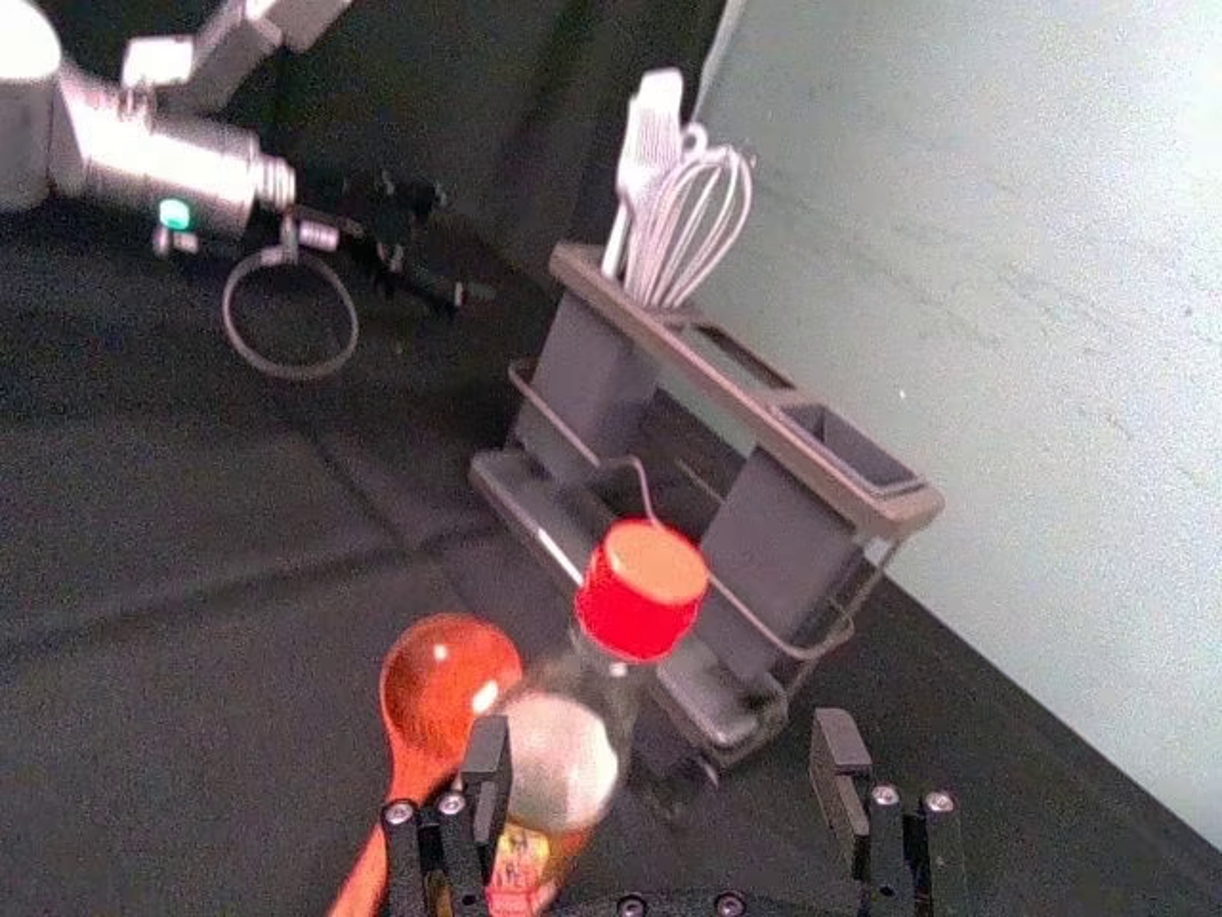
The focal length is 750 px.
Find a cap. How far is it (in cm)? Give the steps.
Position in the image: (646, 577)
Edges: (613, 649), (672, 532)
Apparent span = √((672 - 613)² + (649 - 532)²) = 131 px
Physical span ≈ 3.5 cm
Distance = focal length · physical span / apparent span = 750 · 3.5 / 131 = 20.0 cm
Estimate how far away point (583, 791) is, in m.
0.212
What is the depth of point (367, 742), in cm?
31.7
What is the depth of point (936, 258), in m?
0.808
